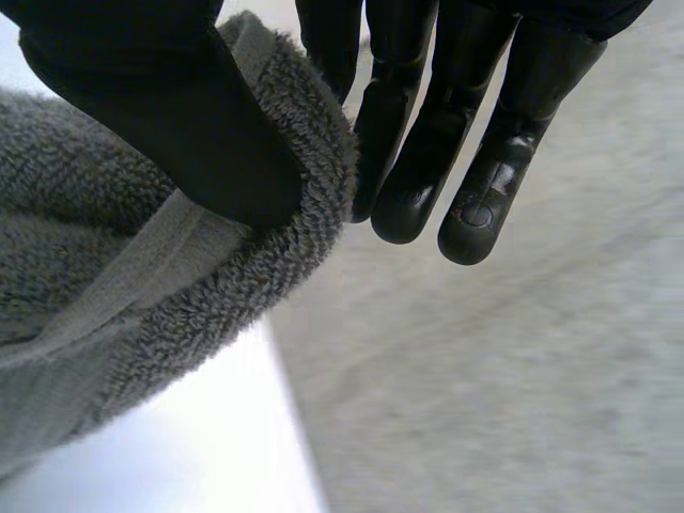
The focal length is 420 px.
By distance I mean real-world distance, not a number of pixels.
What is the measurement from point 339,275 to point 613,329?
0.403 meters

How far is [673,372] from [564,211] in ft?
0.796

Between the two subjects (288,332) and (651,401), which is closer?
(651,401)

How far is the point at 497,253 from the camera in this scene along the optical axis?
0.628 metres

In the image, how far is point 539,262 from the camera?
1.971 ft

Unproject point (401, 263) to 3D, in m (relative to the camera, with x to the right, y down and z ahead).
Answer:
(0.102, 0.017, 0.683)

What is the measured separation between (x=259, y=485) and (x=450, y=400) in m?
0.277

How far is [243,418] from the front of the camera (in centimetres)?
54.9

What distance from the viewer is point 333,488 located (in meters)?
0.611

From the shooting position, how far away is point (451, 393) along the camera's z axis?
591 millimetres

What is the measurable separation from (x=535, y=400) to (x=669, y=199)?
32.3 centimetres

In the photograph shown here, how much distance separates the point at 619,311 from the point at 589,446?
174 millimetres

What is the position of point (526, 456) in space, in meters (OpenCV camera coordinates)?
(0.240, 0.260, 0.532)

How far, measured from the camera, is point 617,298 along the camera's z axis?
0.548 meters

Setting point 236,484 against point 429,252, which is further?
point 429,252

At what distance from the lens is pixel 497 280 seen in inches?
24.24

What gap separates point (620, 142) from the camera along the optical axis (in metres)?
0.606

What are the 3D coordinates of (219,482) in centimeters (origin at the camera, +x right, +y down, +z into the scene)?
(-12.9, 24.9, 45.3)

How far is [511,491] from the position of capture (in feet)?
1.728

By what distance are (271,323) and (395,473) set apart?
312 mm
